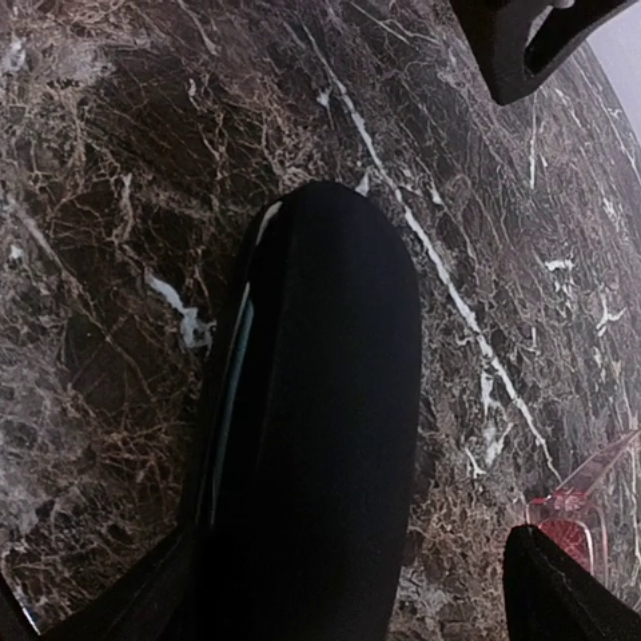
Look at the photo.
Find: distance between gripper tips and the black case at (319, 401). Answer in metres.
I'd put it at 0.040 m.
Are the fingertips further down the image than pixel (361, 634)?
No.
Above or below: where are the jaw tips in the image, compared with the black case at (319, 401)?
The jaw tips appear below the black case at (319, 401) in the image.
